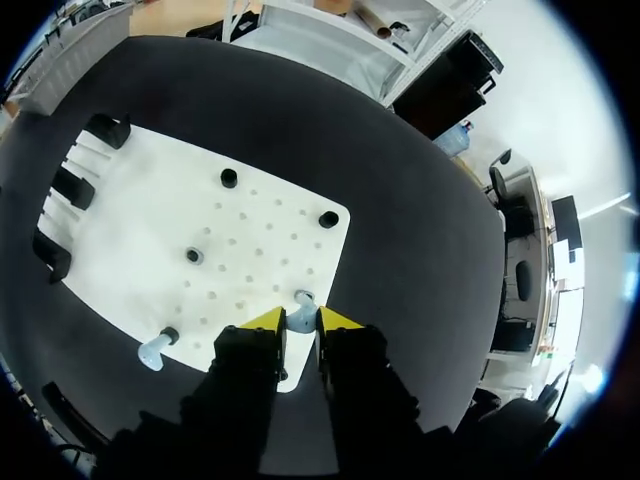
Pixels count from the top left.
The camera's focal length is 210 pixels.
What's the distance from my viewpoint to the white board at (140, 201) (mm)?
I'd estimate 123 millimetres.

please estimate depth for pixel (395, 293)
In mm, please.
That's 183 millimetres.

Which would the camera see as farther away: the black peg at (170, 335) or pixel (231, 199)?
Pixel (231, 199), I'd say.

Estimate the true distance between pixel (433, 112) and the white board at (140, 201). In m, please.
They're about 1.515 metres apart.

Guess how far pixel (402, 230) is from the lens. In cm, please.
Maybe 19.9 centimetres.

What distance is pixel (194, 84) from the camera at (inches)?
Pixel (194, 84) sits about 6.3 inches away.

